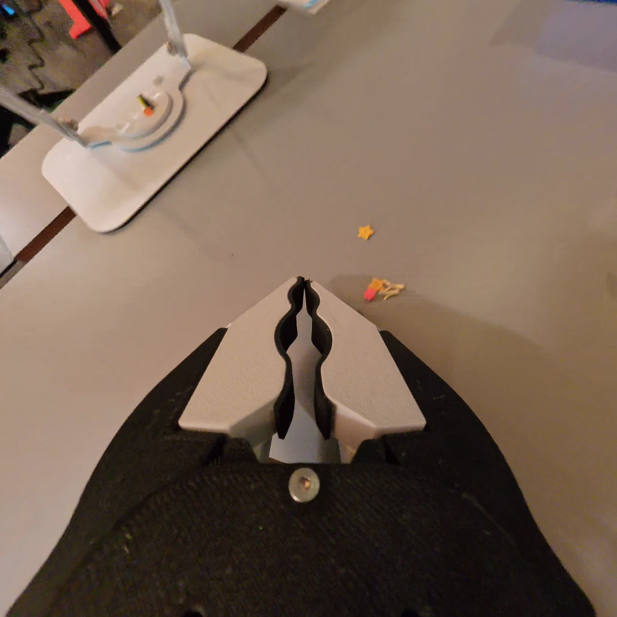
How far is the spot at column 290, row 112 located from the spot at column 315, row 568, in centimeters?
roughly 28.8 cm
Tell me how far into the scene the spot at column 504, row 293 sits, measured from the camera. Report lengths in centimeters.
roughly 15.0 cm
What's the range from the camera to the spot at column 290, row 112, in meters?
roughly 0.231 m
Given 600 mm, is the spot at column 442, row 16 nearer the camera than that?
yes
